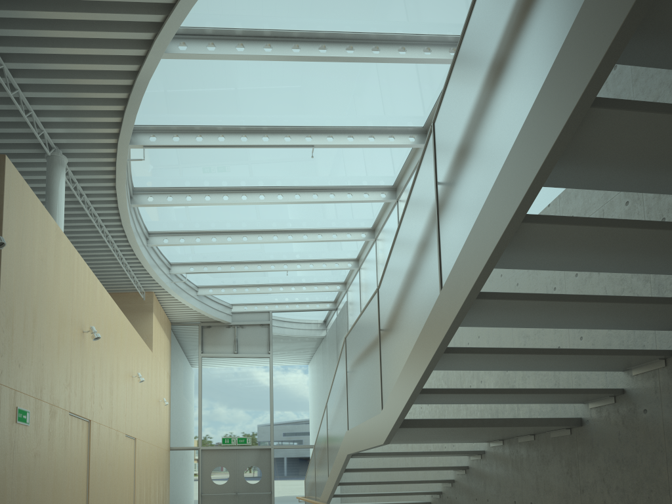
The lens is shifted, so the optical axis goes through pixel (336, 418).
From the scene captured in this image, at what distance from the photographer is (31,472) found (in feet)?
18.1

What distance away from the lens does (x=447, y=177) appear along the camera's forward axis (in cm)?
289

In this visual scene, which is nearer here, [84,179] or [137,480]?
[84,179]

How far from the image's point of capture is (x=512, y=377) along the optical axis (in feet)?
18.0

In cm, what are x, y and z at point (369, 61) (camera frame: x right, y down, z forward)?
(37, -400, 623)

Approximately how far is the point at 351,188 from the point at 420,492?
545 cm

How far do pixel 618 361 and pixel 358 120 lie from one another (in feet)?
19.0

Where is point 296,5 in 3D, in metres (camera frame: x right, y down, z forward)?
(-0.39, -4.18, 5.64)

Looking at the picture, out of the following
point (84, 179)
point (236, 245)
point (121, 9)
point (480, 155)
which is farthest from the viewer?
point (236, 245)

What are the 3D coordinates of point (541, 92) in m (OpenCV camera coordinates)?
(0.71, -1.13, 1.93)

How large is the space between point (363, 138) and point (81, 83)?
3.76 meters

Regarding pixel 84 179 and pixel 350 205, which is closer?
pixel 84 179

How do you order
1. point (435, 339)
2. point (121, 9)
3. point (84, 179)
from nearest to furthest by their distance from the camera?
point (435, 339) < point (121, 9) < point (84, 179)

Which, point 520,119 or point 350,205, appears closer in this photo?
point 520,119

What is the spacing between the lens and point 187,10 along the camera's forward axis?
4.94 meters

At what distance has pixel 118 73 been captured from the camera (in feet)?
18.9

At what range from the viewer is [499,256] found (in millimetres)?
2348

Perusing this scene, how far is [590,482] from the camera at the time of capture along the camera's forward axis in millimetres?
4249

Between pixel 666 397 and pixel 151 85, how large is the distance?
6.51m

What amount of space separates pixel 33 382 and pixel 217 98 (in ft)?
13.7

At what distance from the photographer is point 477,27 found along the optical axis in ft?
8.20

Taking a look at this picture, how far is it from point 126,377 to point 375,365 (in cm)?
672

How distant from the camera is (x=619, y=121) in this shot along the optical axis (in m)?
1.87
